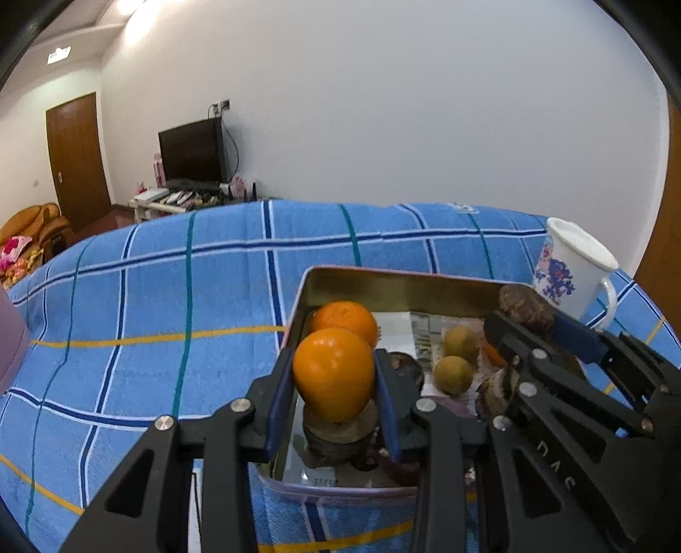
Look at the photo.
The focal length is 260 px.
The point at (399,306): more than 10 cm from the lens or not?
yes

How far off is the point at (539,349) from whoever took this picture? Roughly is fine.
8 cm

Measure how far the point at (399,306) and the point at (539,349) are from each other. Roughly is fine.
13 cm

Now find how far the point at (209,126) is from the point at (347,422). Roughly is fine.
172 cm

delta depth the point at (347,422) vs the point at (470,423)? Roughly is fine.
4 cm

